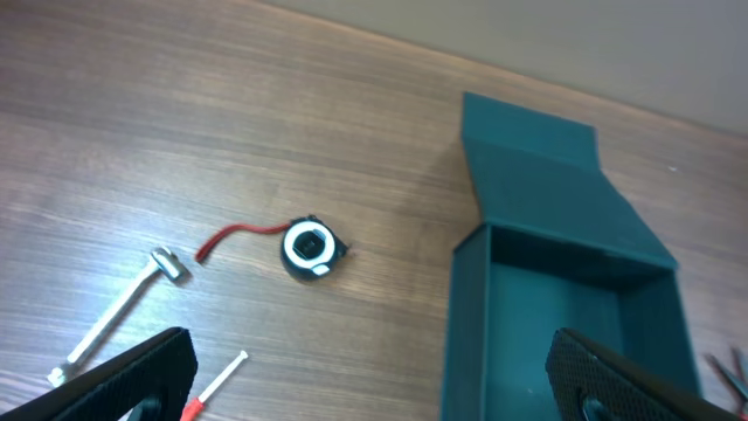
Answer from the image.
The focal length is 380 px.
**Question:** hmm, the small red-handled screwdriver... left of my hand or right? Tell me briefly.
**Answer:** Pretty sure it's left.

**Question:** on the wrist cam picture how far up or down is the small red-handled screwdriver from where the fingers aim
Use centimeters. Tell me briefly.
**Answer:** Should be 19.5 centimetres down.

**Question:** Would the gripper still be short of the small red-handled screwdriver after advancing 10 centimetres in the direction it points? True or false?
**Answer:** true

